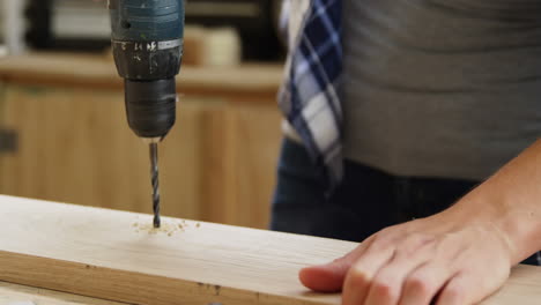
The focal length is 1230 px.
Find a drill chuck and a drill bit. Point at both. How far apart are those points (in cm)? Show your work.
Drill chuck: pixel (150, 106), depth ≈ 102.0 cm
Drill bit: pixel (155, 184), depth ≈ 106.7 cm
Gap in the image plane ≈ 6.6 cm
Depth gap = 106.7 − 102.0 = 4.7 cm
Straight-line distance = √(gap in the image plane² + depth gap²) = √(6.6² + 4.7²) = 8.1 cm
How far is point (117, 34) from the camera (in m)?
1.01
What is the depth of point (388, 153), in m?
1.25
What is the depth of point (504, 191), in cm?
96.1
